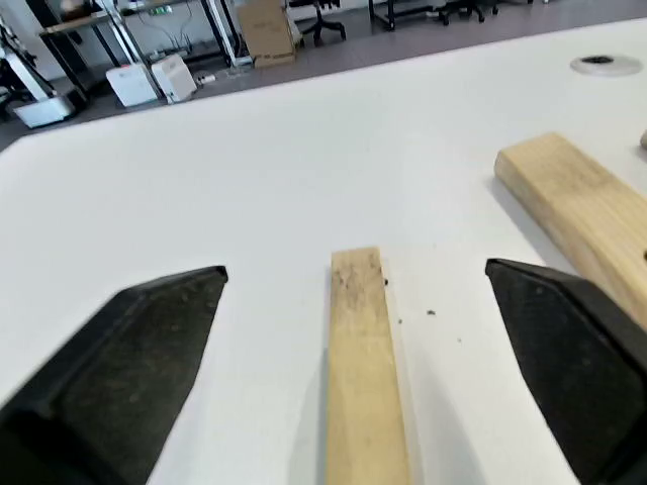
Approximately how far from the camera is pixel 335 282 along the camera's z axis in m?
0.156

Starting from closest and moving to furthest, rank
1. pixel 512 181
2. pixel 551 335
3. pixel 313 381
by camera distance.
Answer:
pixel 551 335
pixel 313 381
pixel 512 181

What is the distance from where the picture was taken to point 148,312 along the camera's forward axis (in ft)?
0.211

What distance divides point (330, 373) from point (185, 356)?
0.208 feet

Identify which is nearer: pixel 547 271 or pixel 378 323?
pixel 547 271

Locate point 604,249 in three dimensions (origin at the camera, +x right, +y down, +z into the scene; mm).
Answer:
(127, -5, 144)

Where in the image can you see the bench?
(254, 172)

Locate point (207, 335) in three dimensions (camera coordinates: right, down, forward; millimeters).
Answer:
(-36, 22, 86)

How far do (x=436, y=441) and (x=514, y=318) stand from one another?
0.065 metres

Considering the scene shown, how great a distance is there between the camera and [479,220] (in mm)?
197

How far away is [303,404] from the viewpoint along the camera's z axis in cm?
13.7

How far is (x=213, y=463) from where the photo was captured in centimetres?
12.5

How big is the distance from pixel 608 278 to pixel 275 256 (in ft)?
0.585

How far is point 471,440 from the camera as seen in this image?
0.381 ft

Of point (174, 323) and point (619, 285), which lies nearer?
point (174, 323)

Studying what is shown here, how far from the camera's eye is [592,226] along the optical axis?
0.506 ft

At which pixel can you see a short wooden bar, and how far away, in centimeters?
(366, 394), 11.4 centimeters

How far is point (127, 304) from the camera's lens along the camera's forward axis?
6.3cm

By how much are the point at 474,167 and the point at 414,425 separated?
19.3 cm
